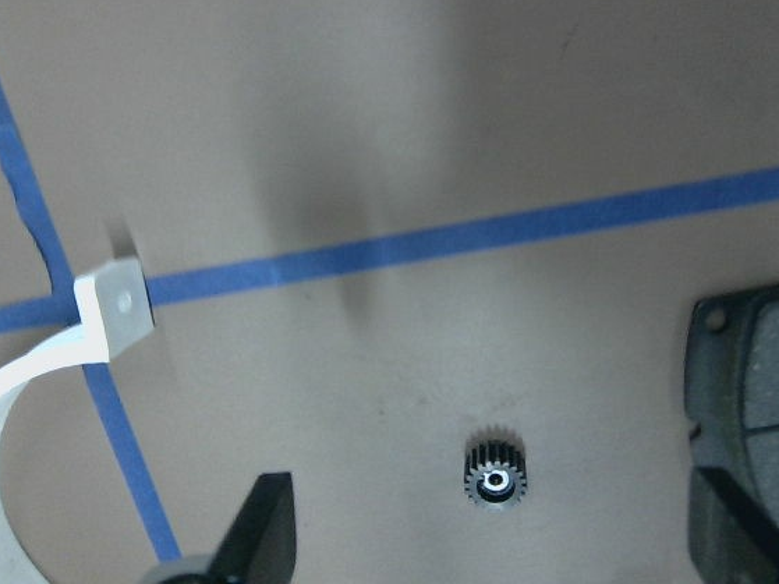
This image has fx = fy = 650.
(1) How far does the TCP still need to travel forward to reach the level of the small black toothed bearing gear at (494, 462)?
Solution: 5.6 cm
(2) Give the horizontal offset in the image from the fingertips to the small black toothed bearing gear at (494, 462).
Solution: right 0.6 cm
